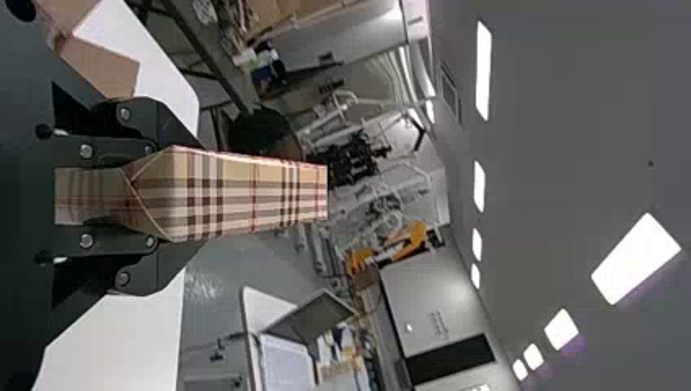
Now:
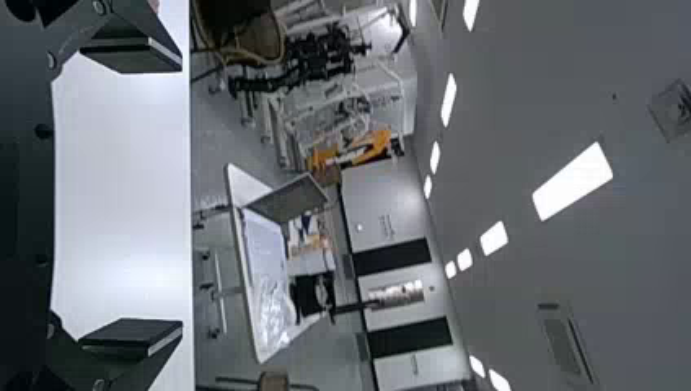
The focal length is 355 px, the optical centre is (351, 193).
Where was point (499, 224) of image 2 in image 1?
[563, 312]
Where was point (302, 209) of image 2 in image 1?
[331, 323]
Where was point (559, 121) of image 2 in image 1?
[599, 194]
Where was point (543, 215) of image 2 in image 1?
[611, 299]
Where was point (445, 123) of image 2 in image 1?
[481, 208]
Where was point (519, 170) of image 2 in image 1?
[569, 249]
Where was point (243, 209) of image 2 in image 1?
[260, 335]
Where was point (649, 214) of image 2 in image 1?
out of view
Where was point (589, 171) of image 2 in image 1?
[650, 245]
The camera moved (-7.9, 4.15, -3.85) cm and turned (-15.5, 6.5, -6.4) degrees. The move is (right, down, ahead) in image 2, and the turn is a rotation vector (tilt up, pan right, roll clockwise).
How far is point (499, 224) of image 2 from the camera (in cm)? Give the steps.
In image 1: (563, 312)
Lens distortion: small
Without the rotation = (563, 312) rotated by (15.5, -6.5, 6.4) degrees = (494, 226)
Parallax in x = 494 - 499 = -5 px, too small to triangulate
Depth ≈ 480.2 cm
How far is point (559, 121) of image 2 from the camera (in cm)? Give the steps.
In image 1: (599, 194)
Lens distortion: small
Without the rotation = (599, 194) rotated by (15.5, -6.5, 6.4) degrees = (552, 124)
Parallax in x = 552 - 559 = -7 px, too small to triangulate
Depth ≈ 286.2 cm
